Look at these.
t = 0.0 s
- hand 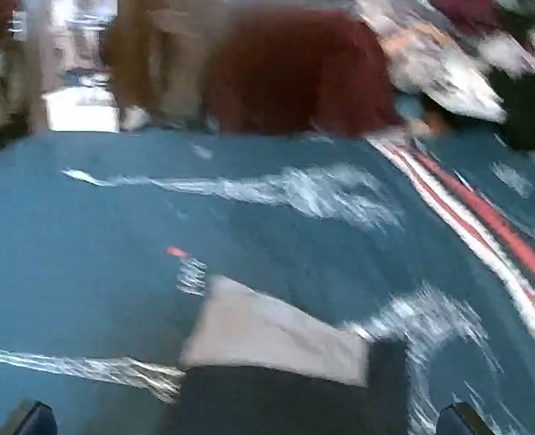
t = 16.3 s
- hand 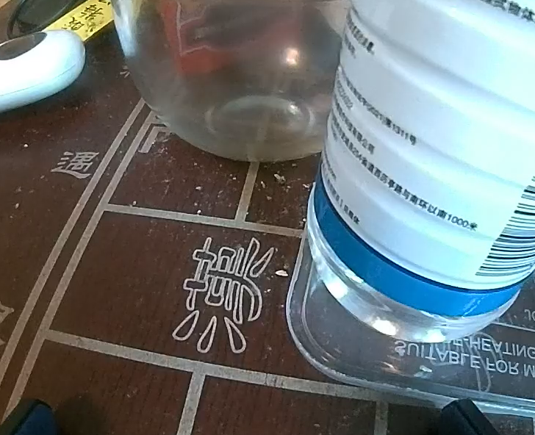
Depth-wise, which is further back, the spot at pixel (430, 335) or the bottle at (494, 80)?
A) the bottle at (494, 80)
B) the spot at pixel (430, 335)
B) the spot at pixel (430, 335)
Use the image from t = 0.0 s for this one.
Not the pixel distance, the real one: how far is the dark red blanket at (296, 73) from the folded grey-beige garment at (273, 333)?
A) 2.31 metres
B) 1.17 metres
B) 1.17 metres
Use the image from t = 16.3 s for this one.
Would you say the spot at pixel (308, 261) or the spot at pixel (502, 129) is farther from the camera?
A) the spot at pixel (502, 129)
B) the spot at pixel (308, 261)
B) the spot at pixel (308, 261)
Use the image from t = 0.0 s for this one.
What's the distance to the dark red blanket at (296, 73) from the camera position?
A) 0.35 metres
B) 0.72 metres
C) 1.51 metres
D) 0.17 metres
C) 1.51 metres
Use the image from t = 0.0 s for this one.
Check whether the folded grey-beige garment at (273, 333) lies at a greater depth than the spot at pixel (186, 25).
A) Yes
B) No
B) No
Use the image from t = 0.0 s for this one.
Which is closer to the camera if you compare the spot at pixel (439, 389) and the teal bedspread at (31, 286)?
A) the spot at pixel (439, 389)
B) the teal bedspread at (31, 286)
A) the spot at pixel (439, 389)
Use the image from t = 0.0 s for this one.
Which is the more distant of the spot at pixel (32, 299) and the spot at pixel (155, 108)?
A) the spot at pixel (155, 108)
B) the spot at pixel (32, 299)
A) the spot at pixel (155, 108)
